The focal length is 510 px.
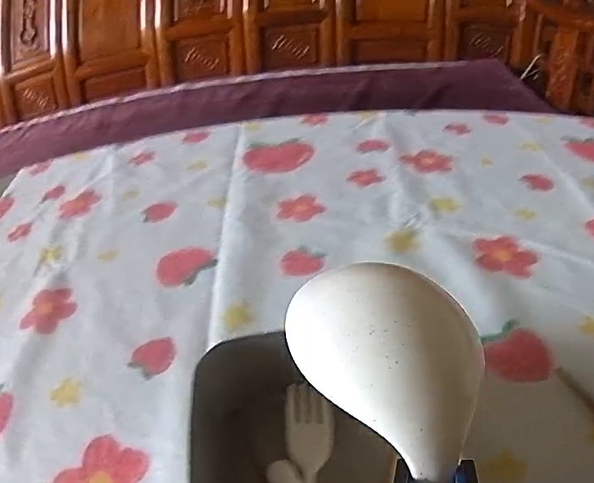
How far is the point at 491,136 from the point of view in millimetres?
572

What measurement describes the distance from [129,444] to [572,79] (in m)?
0.997

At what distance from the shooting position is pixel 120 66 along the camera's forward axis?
3.959ft

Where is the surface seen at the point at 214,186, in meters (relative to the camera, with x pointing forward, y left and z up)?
(0.516, 0.086, 0.058)

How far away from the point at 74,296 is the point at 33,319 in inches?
1.65

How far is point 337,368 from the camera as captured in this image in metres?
0.116

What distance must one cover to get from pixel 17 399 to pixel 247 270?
20.6 cm

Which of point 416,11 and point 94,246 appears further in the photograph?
point 416,11

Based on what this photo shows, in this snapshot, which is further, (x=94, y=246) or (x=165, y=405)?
(x=94, y=246)

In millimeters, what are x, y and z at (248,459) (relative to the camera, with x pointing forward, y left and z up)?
(260, 31, -117)

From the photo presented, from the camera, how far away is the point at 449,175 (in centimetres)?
49.4

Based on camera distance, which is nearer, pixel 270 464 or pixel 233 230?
pixel 270 464

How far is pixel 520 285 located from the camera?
35.4cm

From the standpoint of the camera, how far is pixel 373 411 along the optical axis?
109 mm

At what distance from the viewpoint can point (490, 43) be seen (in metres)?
1.165

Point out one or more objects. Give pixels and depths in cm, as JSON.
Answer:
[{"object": "large white ladle", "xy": [387, 359], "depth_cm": 11.1}, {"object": "grey metal tray", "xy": [211, 416], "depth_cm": 25.2}, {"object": "white plastic fork", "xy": [307, 429], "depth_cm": 26.2}]

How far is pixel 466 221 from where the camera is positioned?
427 millimetres

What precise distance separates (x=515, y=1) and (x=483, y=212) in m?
0.971
